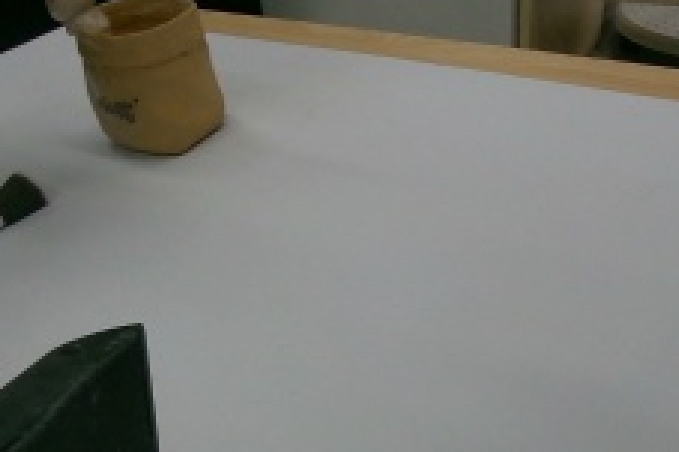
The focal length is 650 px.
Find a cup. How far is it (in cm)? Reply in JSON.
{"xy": [157, 97], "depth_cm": 38.6}
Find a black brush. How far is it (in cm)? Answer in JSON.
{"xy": [16, 202], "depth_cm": 36.8}
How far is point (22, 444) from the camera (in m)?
0.063
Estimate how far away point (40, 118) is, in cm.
47.7
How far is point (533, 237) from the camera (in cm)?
31.4
